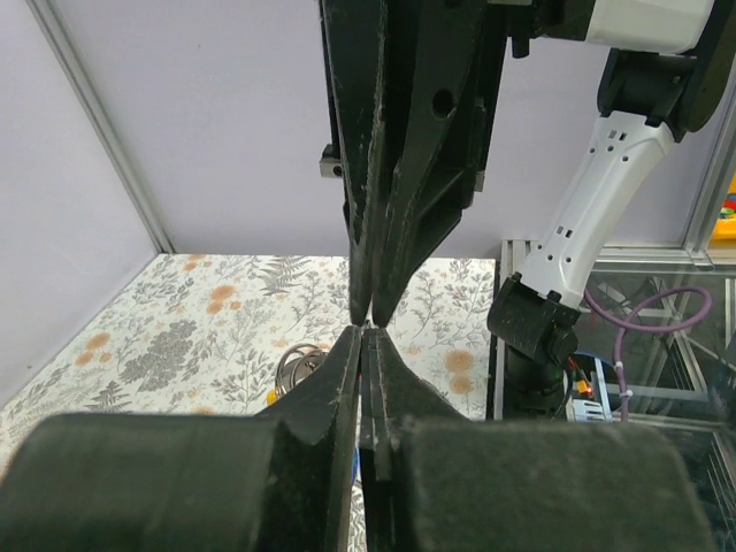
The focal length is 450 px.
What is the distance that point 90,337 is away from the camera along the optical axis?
77.2cm

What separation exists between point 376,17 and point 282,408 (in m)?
0.123

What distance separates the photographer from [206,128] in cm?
80.5

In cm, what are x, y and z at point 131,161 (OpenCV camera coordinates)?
(-48.0, -24.2, 88.8)

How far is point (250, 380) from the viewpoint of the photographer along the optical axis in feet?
2.088

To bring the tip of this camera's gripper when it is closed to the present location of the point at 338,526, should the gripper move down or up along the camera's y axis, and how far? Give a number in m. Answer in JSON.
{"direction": "down", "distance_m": 0.017}

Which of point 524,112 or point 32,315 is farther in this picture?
point 32,315

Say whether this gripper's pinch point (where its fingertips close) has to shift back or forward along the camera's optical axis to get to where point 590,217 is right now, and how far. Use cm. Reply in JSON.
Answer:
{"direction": "forward", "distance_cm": 29.2}

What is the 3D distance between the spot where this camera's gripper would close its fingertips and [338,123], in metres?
0.075

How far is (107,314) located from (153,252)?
206mm

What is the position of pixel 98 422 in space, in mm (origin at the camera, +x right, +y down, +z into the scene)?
(-21, 11, 33)

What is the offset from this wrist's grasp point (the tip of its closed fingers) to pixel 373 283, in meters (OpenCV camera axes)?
(0.005, -0.018, 0.011)

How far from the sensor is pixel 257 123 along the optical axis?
777 millimetres

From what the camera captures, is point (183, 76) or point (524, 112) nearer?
point (524, 112)

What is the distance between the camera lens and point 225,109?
2.540ft

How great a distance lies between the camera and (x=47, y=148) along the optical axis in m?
0.745

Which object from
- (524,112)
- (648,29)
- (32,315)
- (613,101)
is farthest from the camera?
(32,315)

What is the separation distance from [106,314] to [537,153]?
2.645 ft

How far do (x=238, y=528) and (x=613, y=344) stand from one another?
646 millimetres

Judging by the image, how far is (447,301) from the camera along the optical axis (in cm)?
70.3

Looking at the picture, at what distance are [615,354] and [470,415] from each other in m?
0.200

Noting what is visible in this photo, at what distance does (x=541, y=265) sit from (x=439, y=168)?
1.075 feet

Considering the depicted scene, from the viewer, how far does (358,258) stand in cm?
16.0

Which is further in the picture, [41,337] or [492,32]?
[41,337]

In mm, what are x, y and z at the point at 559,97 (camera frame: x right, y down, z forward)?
(276, -271, 649)

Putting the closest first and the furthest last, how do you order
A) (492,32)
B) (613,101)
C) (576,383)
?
(492,32), (613,101), (576,383)

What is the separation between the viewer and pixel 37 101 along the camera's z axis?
0.727 metres
